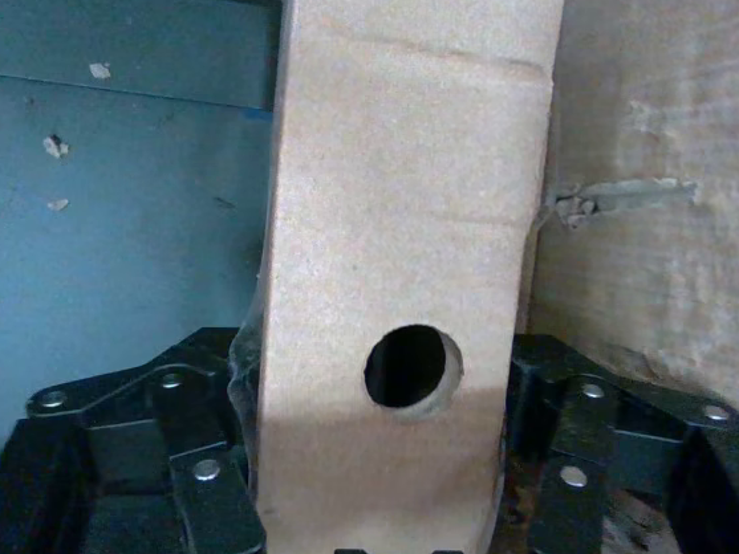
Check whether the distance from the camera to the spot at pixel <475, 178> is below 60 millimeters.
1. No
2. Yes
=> 1
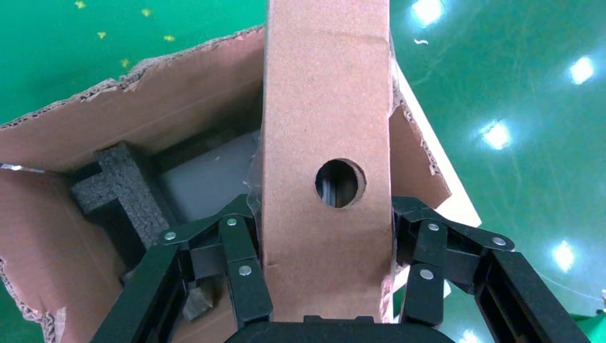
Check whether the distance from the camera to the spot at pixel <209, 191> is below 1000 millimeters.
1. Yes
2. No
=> 1
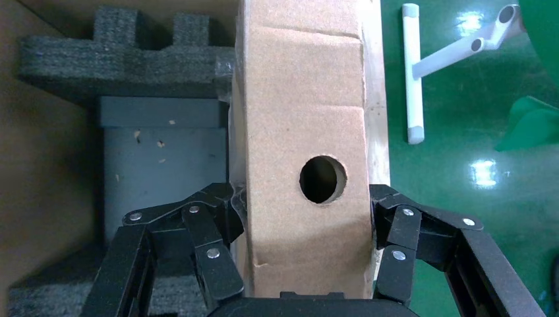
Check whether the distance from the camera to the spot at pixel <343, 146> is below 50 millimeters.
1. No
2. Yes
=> 1
